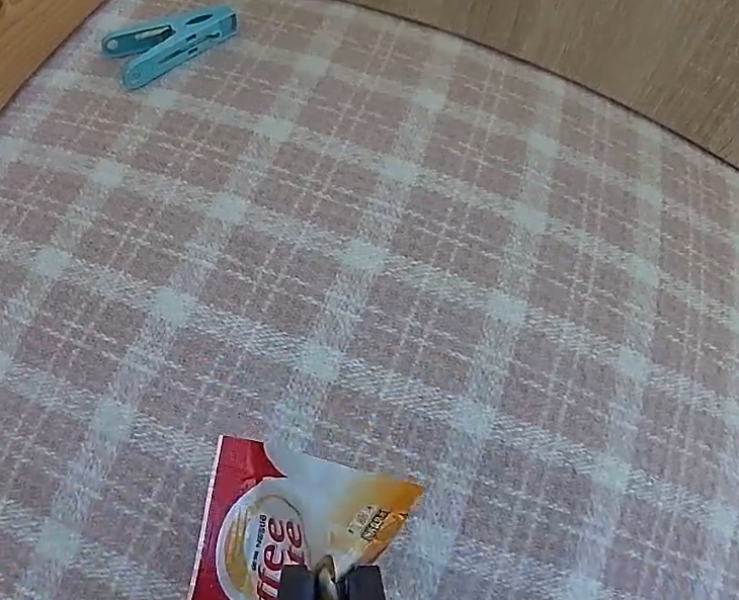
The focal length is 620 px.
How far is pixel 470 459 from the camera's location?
17.2 centimetres

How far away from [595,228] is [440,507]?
12.0 centimetres

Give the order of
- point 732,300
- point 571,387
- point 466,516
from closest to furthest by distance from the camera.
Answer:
1. point 466,516
2. point 571,387
3. point 732,300

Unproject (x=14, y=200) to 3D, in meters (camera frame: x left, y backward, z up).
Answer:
(0.122, -0.192, 0.040)

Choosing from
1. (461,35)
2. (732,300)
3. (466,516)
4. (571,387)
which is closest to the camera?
(466,516)

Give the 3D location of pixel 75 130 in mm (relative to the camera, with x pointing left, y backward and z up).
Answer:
(107, -209, 68)

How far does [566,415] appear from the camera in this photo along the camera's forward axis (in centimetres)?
18.3

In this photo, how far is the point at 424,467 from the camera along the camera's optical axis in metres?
0.169

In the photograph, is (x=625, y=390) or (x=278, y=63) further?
(x=278, y=63)

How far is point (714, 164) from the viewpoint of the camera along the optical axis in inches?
10.03

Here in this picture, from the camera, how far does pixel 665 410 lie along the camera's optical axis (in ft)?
0.623

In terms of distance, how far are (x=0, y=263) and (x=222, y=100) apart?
99mm

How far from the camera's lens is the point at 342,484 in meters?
0.124

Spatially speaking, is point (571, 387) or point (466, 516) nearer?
point (466, 516)

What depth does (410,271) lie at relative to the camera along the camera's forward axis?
198 millimetres

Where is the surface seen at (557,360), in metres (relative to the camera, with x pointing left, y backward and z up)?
(-0.059, -0.191, -0.018)

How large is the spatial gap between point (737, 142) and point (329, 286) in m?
0.207

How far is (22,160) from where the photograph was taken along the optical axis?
0.657 feet

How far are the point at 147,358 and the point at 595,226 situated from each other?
161 mm

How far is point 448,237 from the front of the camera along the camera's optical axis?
0.206 m

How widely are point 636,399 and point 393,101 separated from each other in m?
0.139

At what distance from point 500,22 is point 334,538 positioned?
0.225 metres
